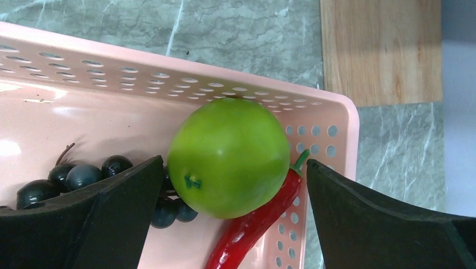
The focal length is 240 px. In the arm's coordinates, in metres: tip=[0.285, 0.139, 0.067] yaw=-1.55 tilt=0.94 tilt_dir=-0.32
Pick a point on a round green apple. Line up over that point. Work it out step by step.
Round green apple: at (228, 159)
Going straight down, the gripper lands at: (233, 163)
Gap right in the picture ≈ -0.010 m
Gap up in the picture ≈ 0.004 m
Picture right, in the arm's axes = (cos(yaw), sin(yaw)) = (cos(-1.55), sin(-1.55)) = (0.021, -1.000)
Picture up, in the arm's axes = (-sin(yaw), cos(yaw)) = (1.000, 0.021)
Move = gap right · picture right + gap up · picture up = -0.010 · (0.021, -1.000) + 0.004 · (1.000, 0.021) = (0.004, 0.010) m
Goal = tip + move = (0.285, 0.139) + (0.004, 0.010) = (0.289, 0.149) m
Distance to move = √(0.004² + 0.010²) = 0.011 m
Lined up before the move (within 0.02 m)? 0.011 < 0.02, so yes
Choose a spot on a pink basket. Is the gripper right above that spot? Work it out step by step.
Pink basket: at (100, 95)
Going straight down, the gripper lands at: (233, 163)
Gap right in the picture ≈ -0.077 m
Gap up in the picture ≈ 0.045 m
Picture right, in the arm's axes = (cos(yaw), sin(yaw)) = (cos(-1.55), sin(-1.55)) = (0.021, -1.000)
Picture up, in the arm's axes = (-sin(yaw), cos(yaw)) = (1.000, 0.021)
Move = gap right · picture right + gap up · picture up = -0.077 · (0.021, -1.000) + 0.045 · (1.000, 0.021) = (0.043, 0.078) m
Goal = tip + move = (0.285, 0.139) + (0.043, 0.078) = (0.328, 0.217) m
Distance to move = √(0.043² + 0.078²) = 0.089 m
Lined up (within 0.02 m)? 0.089 ≥ 0.02, so no
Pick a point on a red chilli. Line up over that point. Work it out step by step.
Red chilli: at (247, 228)
Going straight down, the gripper lands at: (233, 163)
Gap right in the picture ≈ 0.028 m
Gap up in the picture ≈ -0.059 m
Picture right, in the arm's axes = (cos(yaw), sin(yaw)) = (cos(-1.55), sin(-1.55)) = (0.021, -1.000)
Picture up, in the arm's axes = (-sin(yaw), cos(yaw)) = (1.000, 0.021)
Move = gap right · picture right + gap up · picture up = 0.028 · (0.021, -1.000) + (-0.059) · (1.000, 0.021) = (-0.058, -0.029) m
Goal = tip + move = (0.285, 0.139) + (-0.058, -0.029) = (0.227, 0.110) m
Distance to move = √((-0.058)² + (-0.029)²) = 0.065 m
Lined up before the move (within 0.02 m)? 0.065 ≥ 0.02, so no
